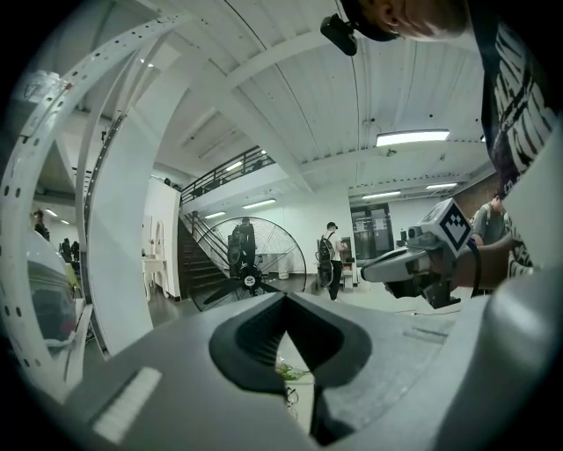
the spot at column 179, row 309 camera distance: 1.60 metres
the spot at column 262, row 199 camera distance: 4.06 metres
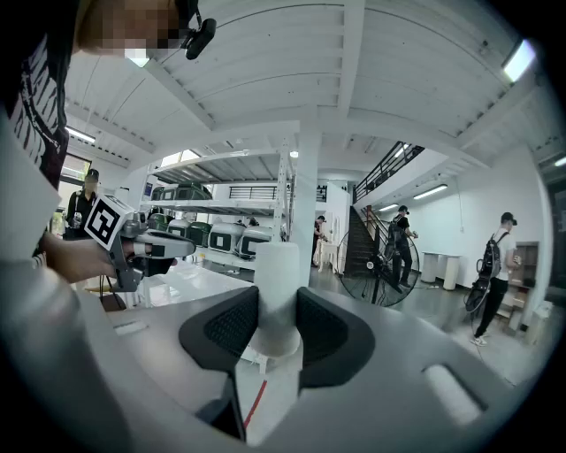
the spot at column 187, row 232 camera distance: 1.23 metres
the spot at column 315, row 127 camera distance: 1.36 metres
